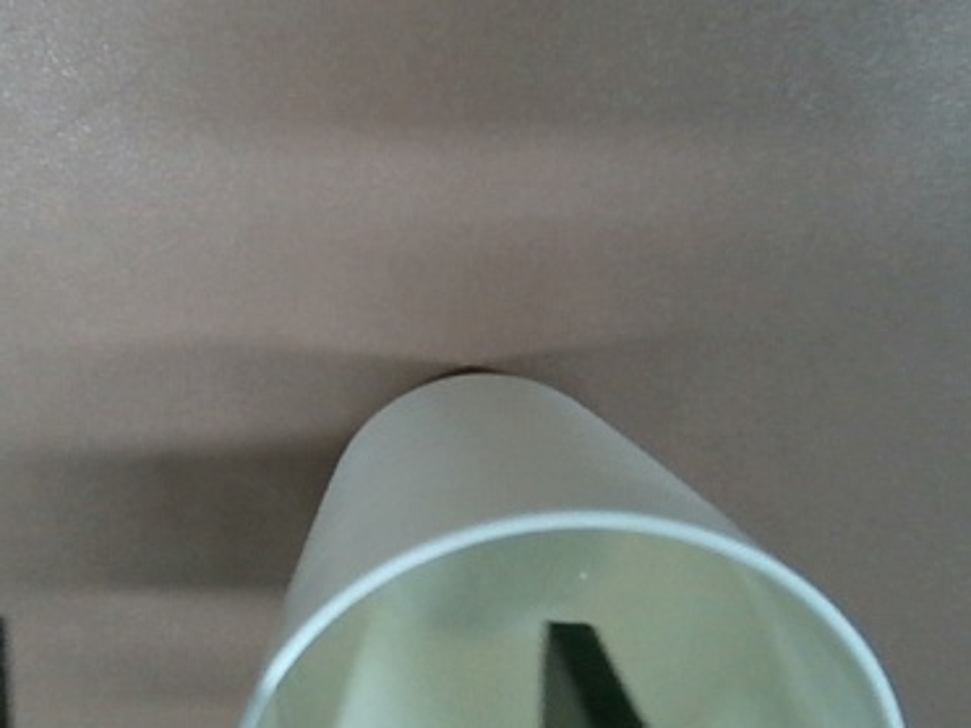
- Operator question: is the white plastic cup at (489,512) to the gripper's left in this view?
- nope
